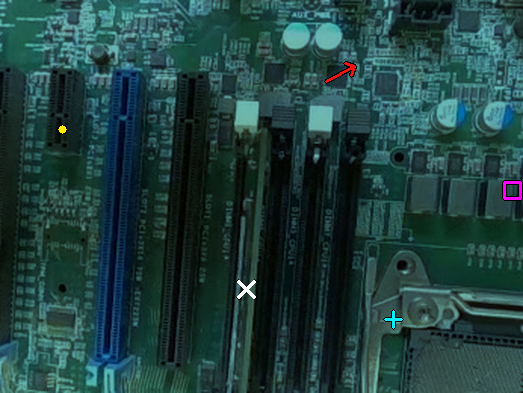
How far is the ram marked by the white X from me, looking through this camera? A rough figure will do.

Looks like 18 cm.

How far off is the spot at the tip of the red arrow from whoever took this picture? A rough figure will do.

Around 19 cm.

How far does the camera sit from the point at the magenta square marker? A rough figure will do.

The camera is 18 cm from the point at the magenta square marker.

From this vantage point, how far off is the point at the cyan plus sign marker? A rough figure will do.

It's about 18 cm away.

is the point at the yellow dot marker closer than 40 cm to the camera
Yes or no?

yes

